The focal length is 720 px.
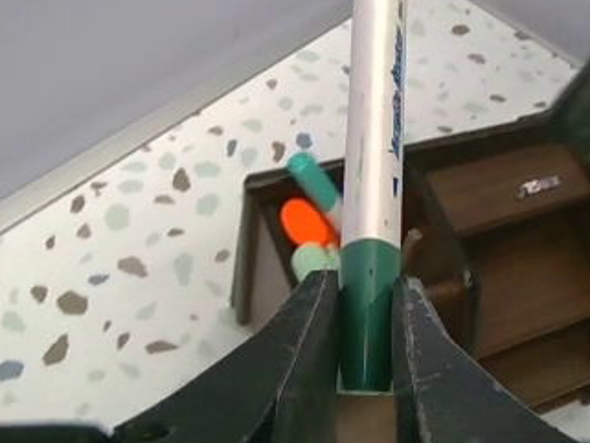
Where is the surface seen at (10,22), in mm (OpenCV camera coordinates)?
(-165, -117, 440)

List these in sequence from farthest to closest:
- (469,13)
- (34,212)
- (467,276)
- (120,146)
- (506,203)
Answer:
1. (469,13)
2. (120,146)
3. (34,212)
4. (506,203)
5. (467,276)

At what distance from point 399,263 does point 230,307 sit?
32.1 centimetres

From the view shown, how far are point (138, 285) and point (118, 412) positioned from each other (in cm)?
8.0

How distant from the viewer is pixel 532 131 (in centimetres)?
37.7

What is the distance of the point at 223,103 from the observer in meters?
0.56

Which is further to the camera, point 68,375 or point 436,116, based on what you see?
point 436,116

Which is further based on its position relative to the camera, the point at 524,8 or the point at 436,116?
the point at 524,8

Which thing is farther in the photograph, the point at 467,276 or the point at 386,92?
the point at 467,276

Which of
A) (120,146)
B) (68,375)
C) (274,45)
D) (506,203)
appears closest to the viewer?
(506,203)

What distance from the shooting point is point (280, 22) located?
0.63 metres

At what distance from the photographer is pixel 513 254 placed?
38.9 centimetres

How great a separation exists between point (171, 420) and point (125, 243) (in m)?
0.42

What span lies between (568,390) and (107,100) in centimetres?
37.2

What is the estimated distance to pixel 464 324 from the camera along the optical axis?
33.7 cm

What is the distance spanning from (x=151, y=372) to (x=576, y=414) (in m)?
0.26

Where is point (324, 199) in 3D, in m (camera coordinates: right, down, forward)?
(0.014, -0.010, 0.332)

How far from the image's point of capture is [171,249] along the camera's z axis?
48.4 cm

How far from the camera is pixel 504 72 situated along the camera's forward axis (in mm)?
613

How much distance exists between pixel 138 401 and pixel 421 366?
0.36 m

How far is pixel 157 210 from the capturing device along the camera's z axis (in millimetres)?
501

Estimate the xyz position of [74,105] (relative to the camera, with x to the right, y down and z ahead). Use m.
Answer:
(-0.151, -0.081, 0.518)

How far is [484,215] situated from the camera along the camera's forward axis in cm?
35.4
